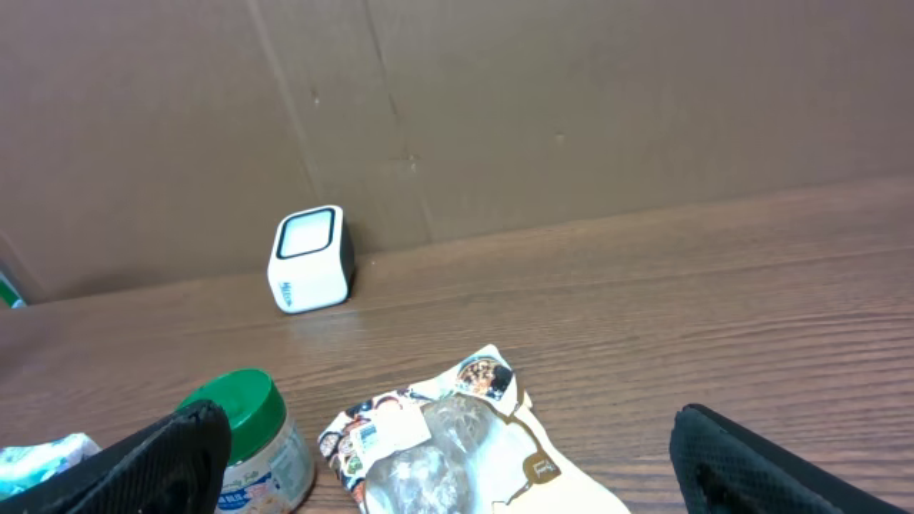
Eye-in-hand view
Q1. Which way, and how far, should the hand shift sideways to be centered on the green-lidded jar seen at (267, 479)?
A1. left 0.115 meters

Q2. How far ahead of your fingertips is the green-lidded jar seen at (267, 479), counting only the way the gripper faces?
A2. 0.128 meters

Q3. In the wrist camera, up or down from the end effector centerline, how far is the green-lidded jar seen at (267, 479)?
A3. down 0.172 meters

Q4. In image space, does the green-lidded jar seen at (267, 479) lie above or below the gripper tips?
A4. below

